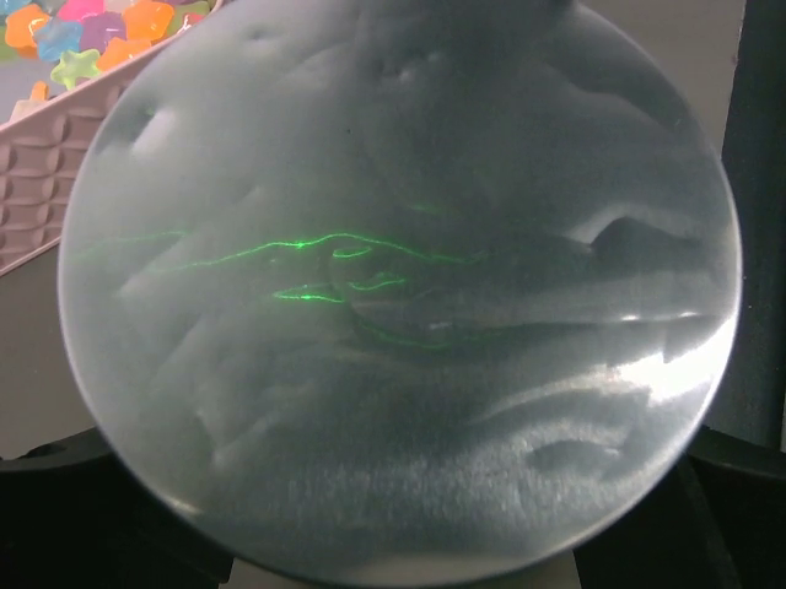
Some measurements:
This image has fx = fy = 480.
Estimate the straight-line distance from the gripper tips to the round shiny disc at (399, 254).
Answer: 3.6 in
